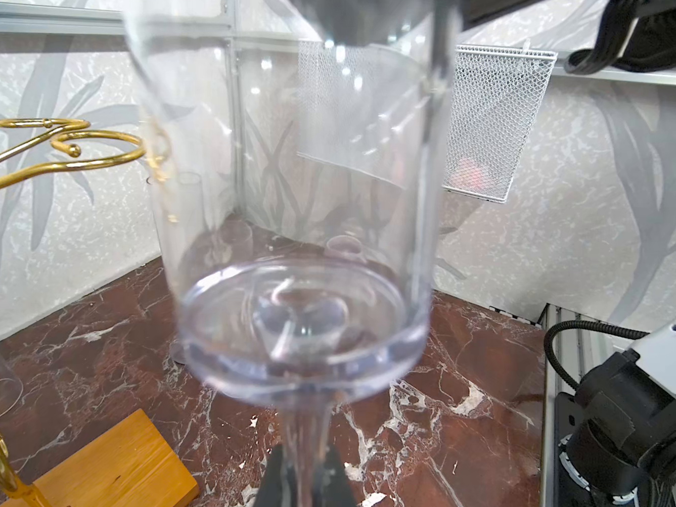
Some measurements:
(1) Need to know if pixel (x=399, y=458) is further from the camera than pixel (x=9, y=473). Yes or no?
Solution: yes
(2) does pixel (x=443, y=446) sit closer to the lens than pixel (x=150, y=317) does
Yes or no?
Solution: yes
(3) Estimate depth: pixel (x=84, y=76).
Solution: 51.7 cm
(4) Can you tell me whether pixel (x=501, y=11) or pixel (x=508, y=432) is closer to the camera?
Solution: pixel (x=501, y=11)
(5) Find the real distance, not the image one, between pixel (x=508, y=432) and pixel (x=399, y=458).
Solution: 15.0 cm
